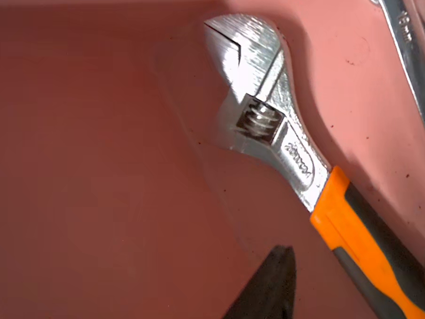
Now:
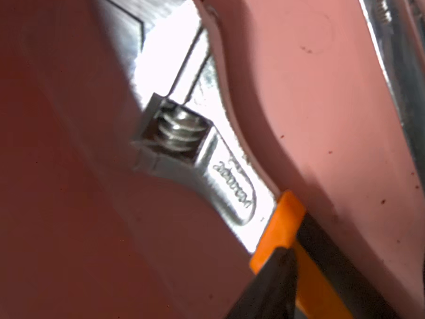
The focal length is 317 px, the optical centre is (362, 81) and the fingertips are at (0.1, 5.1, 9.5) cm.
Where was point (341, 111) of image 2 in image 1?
[375, 107]
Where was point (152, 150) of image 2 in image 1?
[242, 134]
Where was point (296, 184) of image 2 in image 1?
[342, 162]
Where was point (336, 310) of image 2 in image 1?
[374, 254]
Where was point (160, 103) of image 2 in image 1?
[249, 101]
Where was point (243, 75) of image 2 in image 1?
[304, 81]
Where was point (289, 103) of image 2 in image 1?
[336, 102]
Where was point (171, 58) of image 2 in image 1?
[259, 70]
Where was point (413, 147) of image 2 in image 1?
out of view
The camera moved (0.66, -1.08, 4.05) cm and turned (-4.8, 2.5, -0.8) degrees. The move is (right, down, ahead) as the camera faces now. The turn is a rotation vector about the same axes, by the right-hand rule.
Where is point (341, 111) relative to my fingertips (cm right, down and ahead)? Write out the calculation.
Same point in image 1: (375, 107)
Lens distortion: small
With the camera's turn undone = (375, 107) rotated by (4.8, -2.5, 0.8) degrees = (361, 80)
Disparity in y = 80 - 111 = -31 px
Pixels from centre = 80 - 81 = -1 px
Depth = (focal length × move down - pixels from centre × move ahead) / disparity = (317 × (-1.08) - (-1) × 4.05) / (-31) = (-342.36 - (-4.05)) / (-31) = -338.31 / (-31) = 10.9 cm
Right of the camera = (x - centre x) × depth / focal length = (341 - 362) × 10.9 / 317 = -0.7 cm
Down from the camera = (y - centre y) × depth / focal length = (111 - 81) × 10.9 / 317 = 1.0 cm
Offset = (right, down, depth) - fingertips = (-0.7, 1.0, 10.9) - (0.1, 5.1, 9.5) = (-0.8, -4.1, 1.4) cm
Between the fingers? no
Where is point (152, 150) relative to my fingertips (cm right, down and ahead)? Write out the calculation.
Same point in image 1: (242, 134)
Lens distortion: small
With the camera's turn undone = (242, 134) rotated by (4.8, -2.5, 0.8) degrees = (227, 106)
Disparity in x = 227 - 152 = 75 px
Pixels from centre = 227 - 362 = -135 px
Depth = (focal length × move right - pixels from centre × move ahead) / disparity = (317 × 0.66 - (-135) × 4.05) / 75 = (209.22 - (-546.75)) / 75 = 755.97 / 75 = 10.1 cm
Right of the camera = (x - centre x) × depth / focal length = (152 - 362) × 10.1 / 317 = -6.7 cm
Down from the camera = (y - centre y) × depth / focal length = (150 - 81) × 10.1 / 317 = 2.2 cm
Offset = (right, down, depth) - fingertips = (-6.7, 2.2, 10.1) - (0.1, 5.1, 9.5) = (-6.8, -2.9, 0.6) cm
Between the fingers? no
